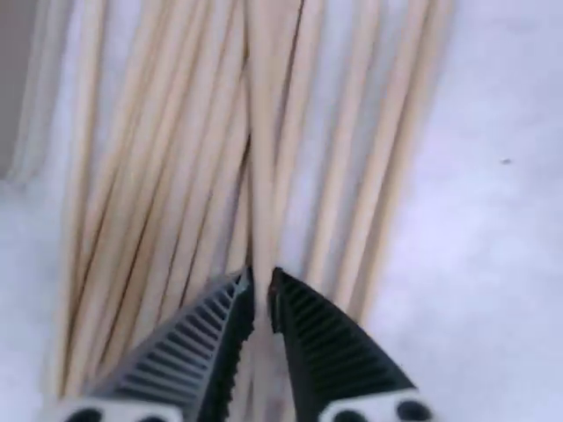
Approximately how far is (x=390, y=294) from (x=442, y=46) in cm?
7.2

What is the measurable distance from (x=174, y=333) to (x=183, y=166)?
0.049 metres

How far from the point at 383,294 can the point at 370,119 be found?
53 millimetres

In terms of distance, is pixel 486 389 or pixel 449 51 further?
pixel 486 389

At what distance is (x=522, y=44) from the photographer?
0.099 meters

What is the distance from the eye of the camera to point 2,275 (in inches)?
5.52

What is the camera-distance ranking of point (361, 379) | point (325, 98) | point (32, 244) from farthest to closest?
point (32, 244), point (325, 98), point (361, 379)

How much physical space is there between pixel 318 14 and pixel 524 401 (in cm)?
13.3

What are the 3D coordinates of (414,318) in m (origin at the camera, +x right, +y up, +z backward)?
(0.042, -0.033, -0.124)

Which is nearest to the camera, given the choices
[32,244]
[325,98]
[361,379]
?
[361,379]

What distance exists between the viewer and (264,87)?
0.110 metres

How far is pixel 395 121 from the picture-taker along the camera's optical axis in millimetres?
108

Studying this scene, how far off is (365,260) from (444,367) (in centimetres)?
4.4

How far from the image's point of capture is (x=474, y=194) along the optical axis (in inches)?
4.38

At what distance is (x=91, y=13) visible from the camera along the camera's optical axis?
110 mm

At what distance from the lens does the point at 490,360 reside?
0.125 meters

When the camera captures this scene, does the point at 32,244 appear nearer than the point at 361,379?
No

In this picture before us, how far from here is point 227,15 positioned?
0.107m

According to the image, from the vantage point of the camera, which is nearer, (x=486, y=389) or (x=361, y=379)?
(x=361, y=379)

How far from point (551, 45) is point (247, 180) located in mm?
87

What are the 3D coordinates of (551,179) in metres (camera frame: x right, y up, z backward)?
(0.073, 0.009, -0.107)

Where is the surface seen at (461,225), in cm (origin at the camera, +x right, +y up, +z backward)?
(5.1, -0.4, -11.4)

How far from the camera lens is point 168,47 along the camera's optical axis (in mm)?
110
